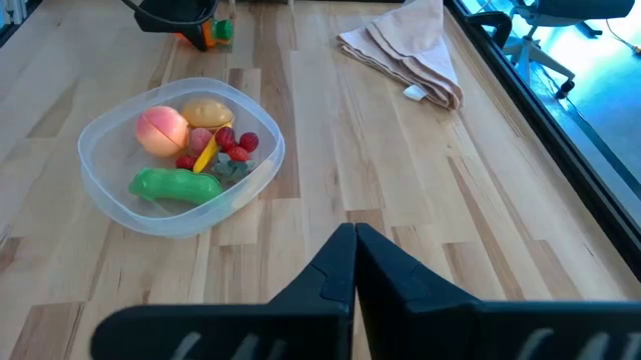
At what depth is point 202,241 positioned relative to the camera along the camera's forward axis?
0.298 meters

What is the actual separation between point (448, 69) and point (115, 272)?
1.529ft

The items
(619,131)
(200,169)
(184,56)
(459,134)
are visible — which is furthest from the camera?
(619,131)

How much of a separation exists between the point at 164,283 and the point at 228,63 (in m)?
0.320

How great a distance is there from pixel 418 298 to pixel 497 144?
0.403 meters

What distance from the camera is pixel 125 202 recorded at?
1.032 feet

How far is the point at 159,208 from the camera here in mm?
309

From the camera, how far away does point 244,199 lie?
301 millimetres

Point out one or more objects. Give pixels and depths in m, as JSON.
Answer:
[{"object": "tan potato", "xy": [208, 110], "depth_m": 0.345}, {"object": "peach-pink fruit", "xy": [163, 127], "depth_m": 0.315}, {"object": "green pepper", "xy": [176, 184], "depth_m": 0.295}]

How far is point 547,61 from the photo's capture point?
2.036 meters

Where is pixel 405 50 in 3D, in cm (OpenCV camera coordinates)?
(11.9, -20.1, 49.7)

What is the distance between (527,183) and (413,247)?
0.169 metres

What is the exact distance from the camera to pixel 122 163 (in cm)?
34.4

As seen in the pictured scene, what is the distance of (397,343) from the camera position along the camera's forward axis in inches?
2.48

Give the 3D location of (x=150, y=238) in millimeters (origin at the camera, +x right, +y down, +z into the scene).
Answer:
(-160, 51, 296)

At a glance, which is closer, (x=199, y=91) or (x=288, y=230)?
(x=288, y=230)

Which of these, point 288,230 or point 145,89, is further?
point 145,89

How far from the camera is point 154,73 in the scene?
44.0 cm
